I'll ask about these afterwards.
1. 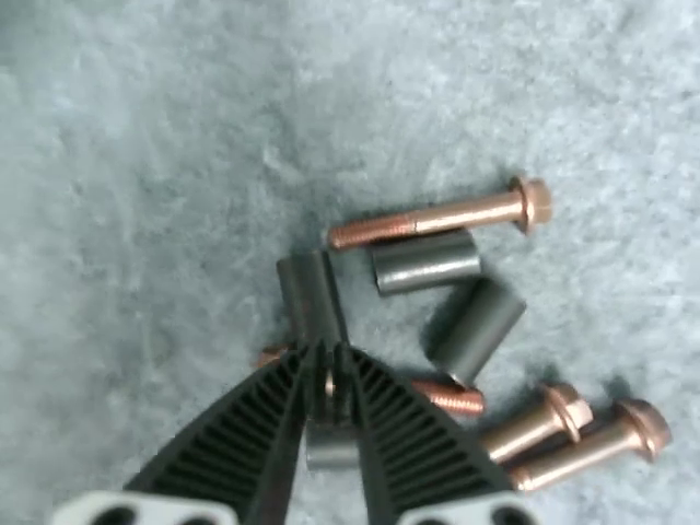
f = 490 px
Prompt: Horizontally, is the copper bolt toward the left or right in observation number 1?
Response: right

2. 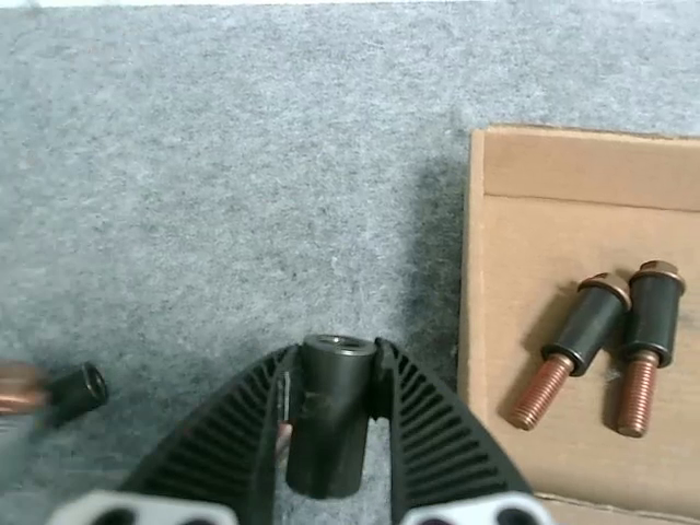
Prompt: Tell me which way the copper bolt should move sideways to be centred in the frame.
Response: left

